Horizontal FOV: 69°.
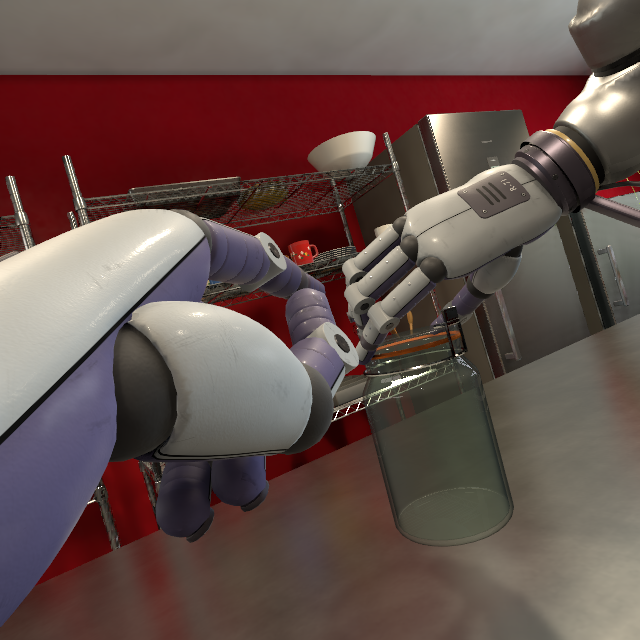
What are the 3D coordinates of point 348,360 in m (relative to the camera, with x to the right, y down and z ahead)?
(0.009, 0.013, 0.154)

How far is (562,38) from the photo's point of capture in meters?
2.908

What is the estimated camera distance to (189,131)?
83.69 inches

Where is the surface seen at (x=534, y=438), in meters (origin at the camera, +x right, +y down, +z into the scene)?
(0.250, 0.138, 0.544)

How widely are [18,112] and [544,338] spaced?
232.1cm

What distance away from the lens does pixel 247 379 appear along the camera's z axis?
0.298 ft

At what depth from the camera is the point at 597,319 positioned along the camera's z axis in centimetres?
231.3

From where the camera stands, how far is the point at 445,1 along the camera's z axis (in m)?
2.186

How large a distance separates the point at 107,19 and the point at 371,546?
2.002m

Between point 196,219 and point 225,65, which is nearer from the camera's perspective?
point 196,219

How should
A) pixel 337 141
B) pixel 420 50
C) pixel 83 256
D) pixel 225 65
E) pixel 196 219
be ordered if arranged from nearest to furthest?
pixel 83 256 → pixel 196 219 → pixel 337 141 → pixel 225 65 → pixel 420 50

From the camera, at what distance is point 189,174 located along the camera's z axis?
2096 mm

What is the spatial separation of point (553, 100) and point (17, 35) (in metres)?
3.328

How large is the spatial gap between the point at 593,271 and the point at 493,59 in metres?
1.550

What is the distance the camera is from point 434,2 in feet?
7.115

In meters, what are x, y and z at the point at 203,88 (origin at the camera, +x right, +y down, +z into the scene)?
(-0.545, -1.083, 2.188)

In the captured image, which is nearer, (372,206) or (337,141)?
(337,141)

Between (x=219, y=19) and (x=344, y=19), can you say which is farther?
(x=344, y=19)

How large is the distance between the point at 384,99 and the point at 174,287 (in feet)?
9.497

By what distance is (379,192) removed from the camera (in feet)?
7.399

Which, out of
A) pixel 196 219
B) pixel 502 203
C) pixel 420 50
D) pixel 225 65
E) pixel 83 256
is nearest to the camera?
pixel 83 256

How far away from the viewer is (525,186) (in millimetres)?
330

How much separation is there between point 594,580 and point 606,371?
1.773 ft
